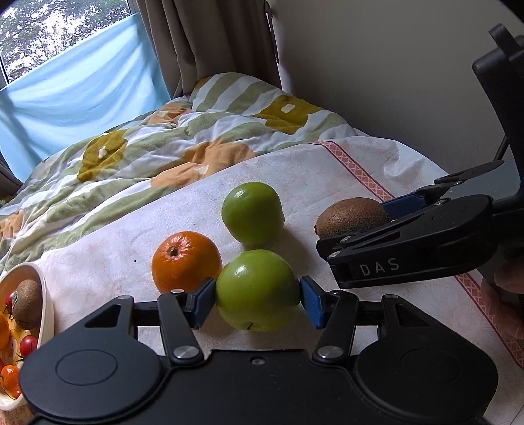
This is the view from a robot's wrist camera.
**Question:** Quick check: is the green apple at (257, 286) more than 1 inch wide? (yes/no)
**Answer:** yes

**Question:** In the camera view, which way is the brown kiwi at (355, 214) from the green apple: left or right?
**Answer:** right

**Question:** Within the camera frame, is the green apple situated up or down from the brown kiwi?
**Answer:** down

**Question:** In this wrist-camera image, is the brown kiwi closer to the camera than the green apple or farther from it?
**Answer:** farther

